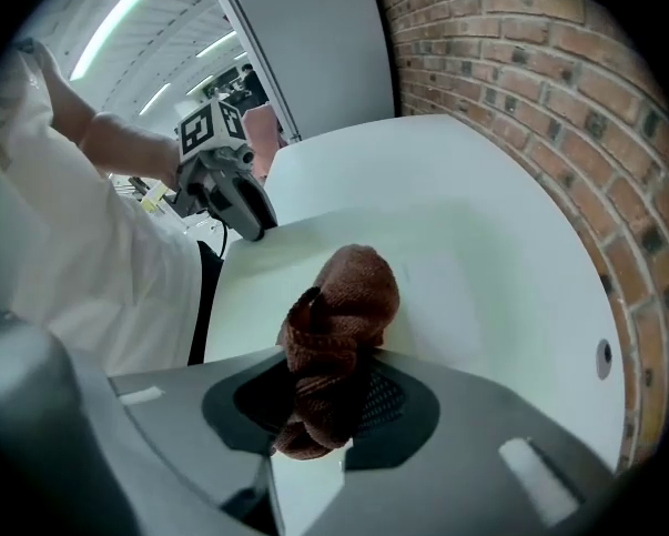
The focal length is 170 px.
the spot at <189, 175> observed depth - 144 mm
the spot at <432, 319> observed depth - 114 mm
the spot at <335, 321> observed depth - 91 mm
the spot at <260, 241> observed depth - 197 mm
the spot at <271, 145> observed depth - 1123 mm
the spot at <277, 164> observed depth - 422 mm
